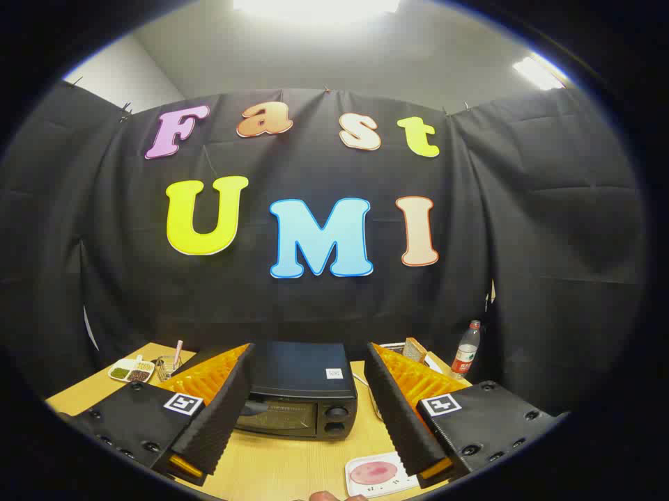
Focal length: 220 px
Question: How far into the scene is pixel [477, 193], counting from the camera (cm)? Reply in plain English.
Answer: Pixel [477, 193] sits about 80.4 centimetres away.

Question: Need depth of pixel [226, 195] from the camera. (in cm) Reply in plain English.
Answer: That's 69.7 centimetres.

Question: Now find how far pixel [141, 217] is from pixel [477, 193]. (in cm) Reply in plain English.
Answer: Roughly 140.1 centimetres in a straight line.

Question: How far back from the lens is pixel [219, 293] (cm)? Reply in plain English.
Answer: Roughly 68.4 centimetres.

